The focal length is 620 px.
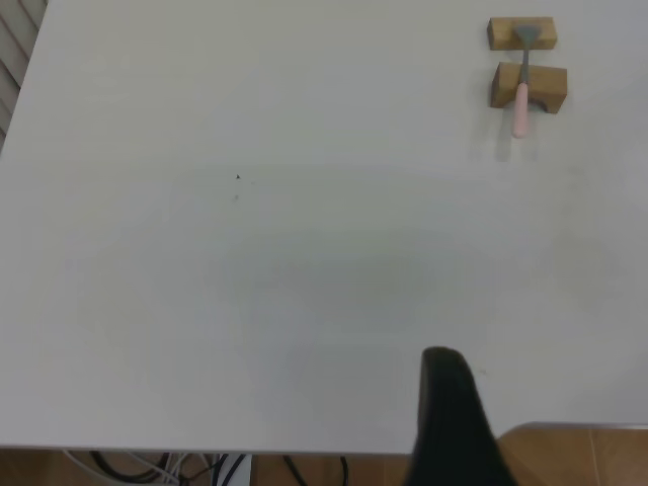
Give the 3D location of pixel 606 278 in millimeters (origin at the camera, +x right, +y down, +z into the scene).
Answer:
(222, 23, 504)

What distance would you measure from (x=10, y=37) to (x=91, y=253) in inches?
11.05

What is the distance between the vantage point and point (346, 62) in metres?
0.613

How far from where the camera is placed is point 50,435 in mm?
463

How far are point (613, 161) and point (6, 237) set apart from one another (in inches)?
20.96

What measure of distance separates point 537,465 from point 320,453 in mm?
932

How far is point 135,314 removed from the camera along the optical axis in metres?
0.503

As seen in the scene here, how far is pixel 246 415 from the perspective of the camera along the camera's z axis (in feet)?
1.524

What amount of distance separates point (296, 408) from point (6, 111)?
16.83 inches

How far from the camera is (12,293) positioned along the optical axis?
515 mm

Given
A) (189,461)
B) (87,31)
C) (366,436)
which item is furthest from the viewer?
(189,461)

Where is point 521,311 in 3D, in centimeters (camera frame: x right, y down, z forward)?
(15.1, 4.8, 49.4)

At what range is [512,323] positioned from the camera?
490 mm

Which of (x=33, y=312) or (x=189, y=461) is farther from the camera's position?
(x=189, y=461)

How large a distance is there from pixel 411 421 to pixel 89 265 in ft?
0.959

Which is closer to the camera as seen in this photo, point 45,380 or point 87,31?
point 45,380

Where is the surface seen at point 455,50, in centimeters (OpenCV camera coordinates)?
(12.2, -19.8, 61.6)

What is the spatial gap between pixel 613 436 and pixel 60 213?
1.146 m

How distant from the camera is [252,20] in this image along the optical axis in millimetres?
641

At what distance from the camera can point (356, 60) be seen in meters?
0.614

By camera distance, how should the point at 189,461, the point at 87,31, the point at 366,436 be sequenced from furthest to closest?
the point at 189,461 > the point at 87,31 > the point at 366,436

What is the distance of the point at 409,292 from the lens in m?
0.504
